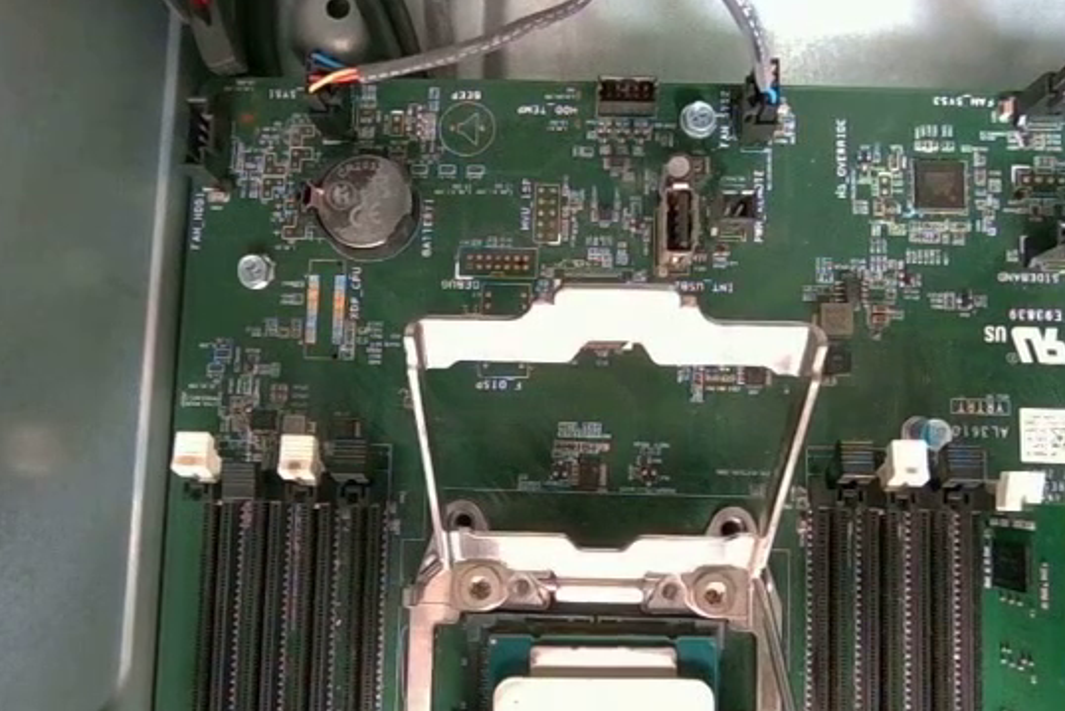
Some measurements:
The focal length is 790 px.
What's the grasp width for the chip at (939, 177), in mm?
11mm
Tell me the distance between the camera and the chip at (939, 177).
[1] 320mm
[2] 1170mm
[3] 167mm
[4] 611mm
3
